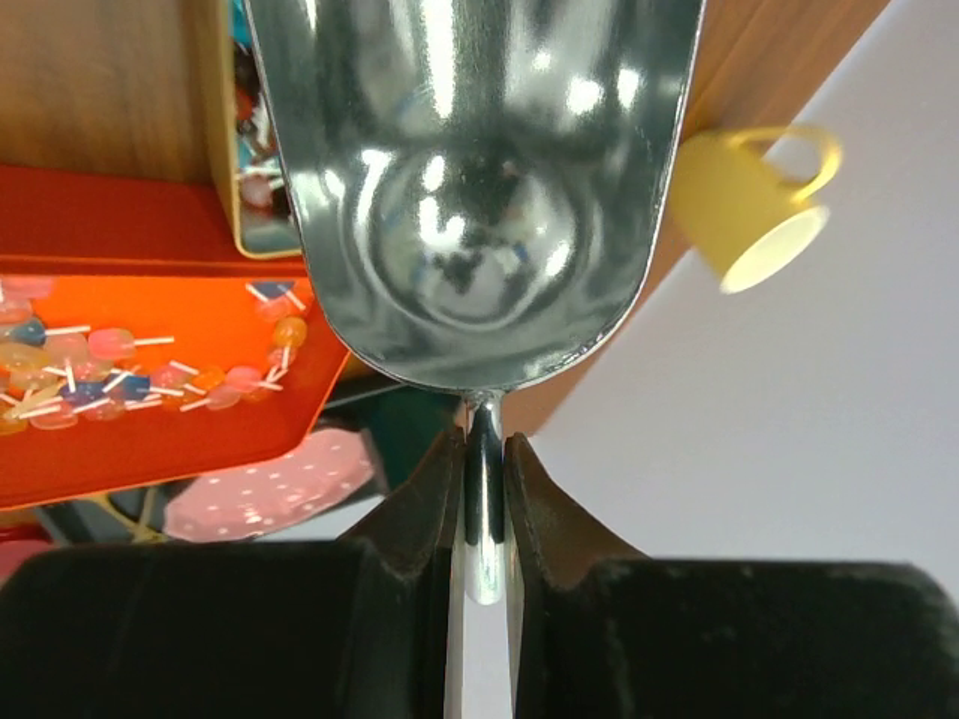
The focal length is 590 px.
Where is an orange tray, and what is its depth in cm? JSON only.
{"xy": [152, 445], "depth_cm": 38.0}
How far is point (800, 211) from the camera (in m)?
0.386
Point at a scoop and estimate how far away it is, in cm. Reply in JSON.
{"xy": [477, 150], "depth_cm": 11.5}
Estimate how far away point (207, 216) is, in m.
0.272
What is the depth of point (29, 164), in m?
0.239
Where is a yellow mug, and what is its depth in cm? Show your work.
Position in the image: (746, 216)
Edge pixels: (723, 132), (803, 250)
Size in pixels = √((803 - 723)² + (250 - 132)²) = 143 px
Real size ≈ 10.4 cm
Depth = focal length × real size / size in pixels = 590 × 10.4 / 143 = 42.9 cm
